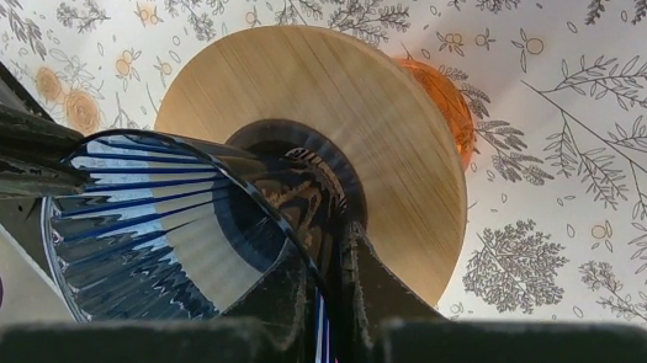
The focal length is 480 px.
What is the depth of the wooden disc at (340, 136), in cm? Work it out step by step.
Actual size ≈ 10.2 cm
Edge pixels: (204, 50), (465, 215)
Apparent size = √((465 − 204)² + (215 − 50)²) = 309 px
Distance = focal length × actual size ÷ apparent size = 480 × 10.2 ÷ 309 = 15.8 cm
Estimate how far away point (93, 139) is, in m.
0.12
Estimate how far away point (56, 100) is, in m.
0.40
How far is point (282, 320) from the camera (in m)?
0.08
